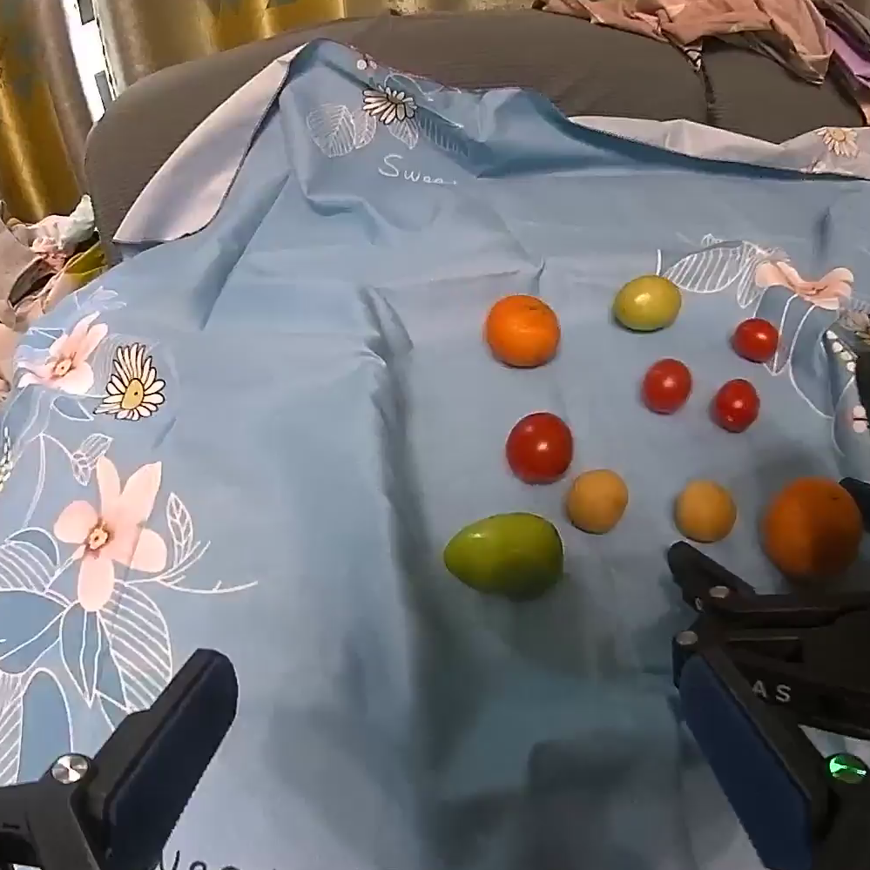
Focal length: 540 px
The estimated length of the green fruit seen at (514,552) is 4.5 centimetres.
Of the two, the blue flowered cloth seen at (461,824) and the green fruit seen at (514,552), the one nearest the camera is the blue flowered cloth.
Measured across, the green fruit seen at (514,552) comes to 3.0 centimetres.
